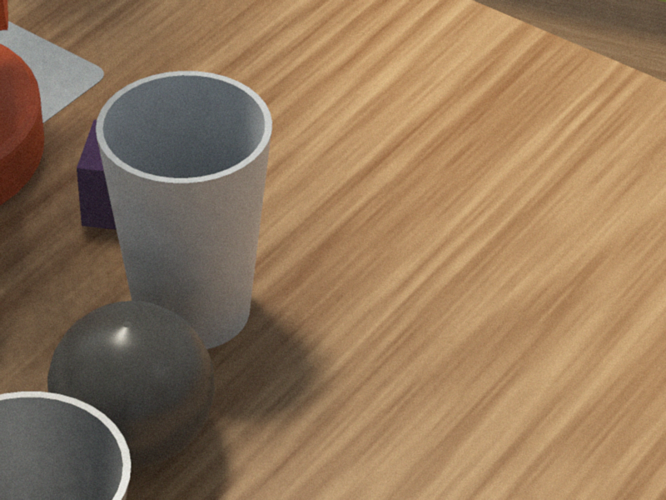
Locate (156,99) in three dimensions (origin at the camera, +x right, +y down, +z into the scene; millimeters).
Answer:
(-80, -68, 1040)

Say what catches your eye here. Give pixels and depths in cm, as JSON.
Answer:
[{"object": "ball", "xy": [138, 376], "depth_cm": 96.4}]

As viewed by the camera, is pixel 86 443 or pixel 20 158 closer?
pixel 86 443

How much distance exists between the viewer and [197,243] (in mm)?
1012

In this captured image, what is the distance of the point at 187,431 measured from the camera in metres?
0.983

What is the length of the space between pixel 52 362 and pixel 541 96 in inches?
13.46

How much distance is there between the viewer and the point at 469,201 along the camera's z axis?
3.757 ft

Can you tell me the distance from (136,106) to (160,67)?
18.9 centimetres

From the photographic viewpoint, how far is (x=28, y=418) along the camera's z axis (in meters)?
0.944

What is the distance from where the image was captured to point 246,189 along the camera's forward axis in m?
1.003

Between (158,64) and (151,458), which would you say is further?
(158,64)

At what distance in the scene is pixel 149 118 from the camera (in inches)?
41.10

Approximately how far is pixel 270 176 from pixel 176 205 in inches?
6.70

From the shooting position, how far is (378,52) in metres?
1.233

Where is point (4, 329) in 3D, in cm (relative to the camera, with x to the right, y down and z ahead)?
(-15.3, 3.7, 107.5)

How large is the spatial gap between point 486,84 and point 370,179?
99mm

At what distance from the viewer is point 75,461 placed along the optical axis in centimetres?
95.1

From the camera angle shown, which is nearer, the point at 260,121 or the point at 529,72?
the point at 260,121
